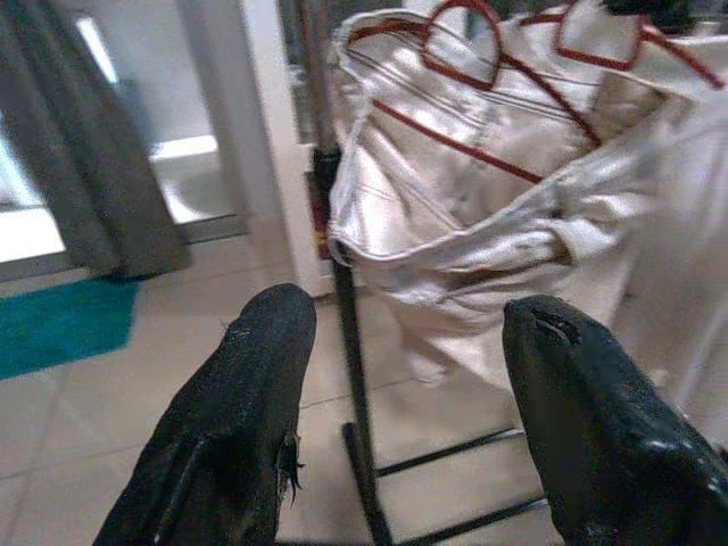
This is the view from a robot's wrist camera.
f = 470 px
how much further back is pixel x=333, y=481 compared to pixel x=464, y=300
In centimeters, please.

Around 48.0 centimeters deeper.

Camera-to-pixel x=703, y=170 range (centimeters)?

Somewhere near 41.0 centimeters.

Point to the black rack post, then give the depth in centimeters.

x=356, y=377, 59.9 centimeters

